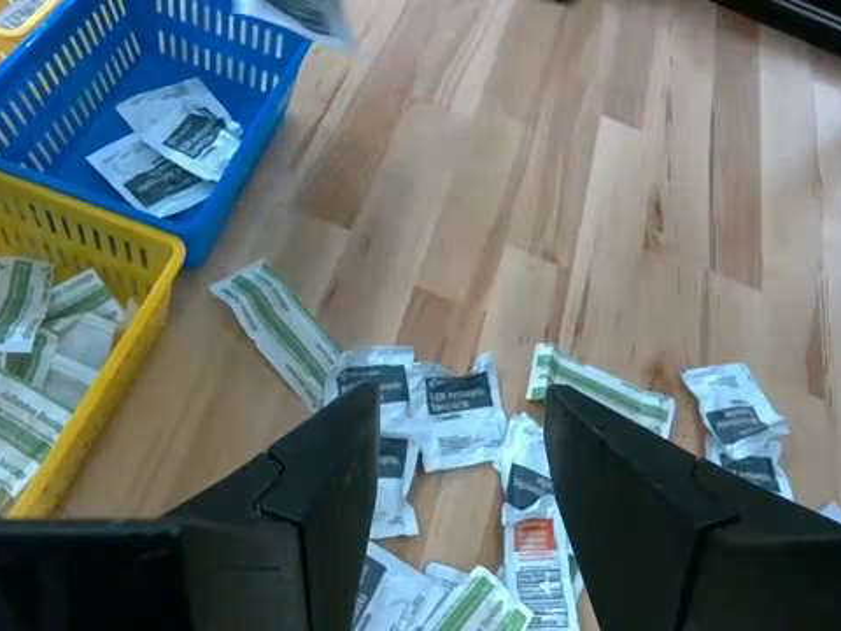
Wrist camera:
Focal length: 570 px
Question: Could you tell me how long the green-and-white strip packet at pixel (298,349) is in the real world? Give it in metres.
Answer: 0.070

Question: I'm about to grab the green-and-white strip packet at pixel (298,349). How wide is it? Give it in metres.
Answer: 0.032

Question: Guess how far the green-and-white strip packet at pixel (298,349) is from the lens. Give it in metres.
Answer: 0.283

